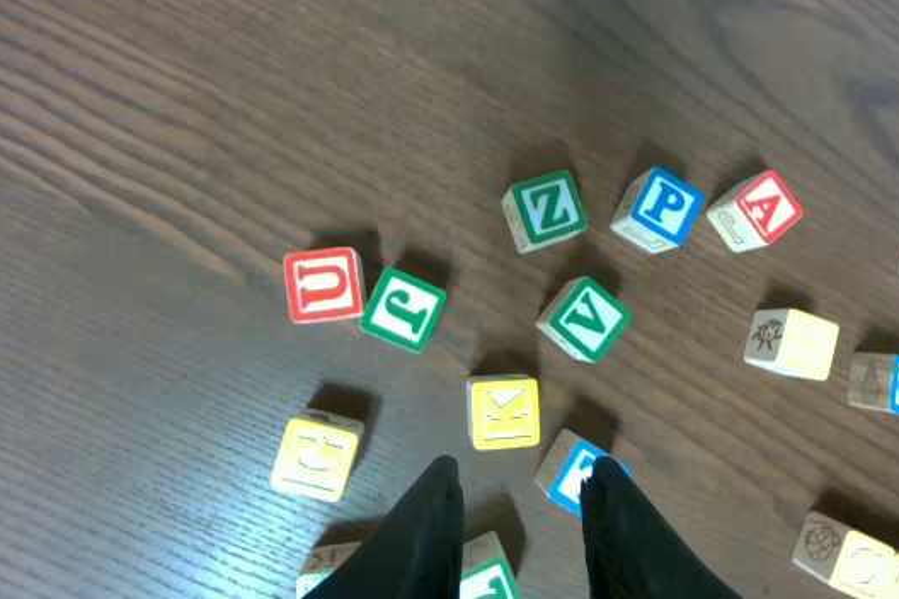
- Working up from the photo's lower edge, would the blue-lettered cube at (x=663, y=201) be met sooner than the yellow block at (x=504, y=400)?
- no
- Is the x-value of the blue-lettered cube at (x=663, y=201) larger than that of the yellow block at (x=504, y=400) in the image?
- yes
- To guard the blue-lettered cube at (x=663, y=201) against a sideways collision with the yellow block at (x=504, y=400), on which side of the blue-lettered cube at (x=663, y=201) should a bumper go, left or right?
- left
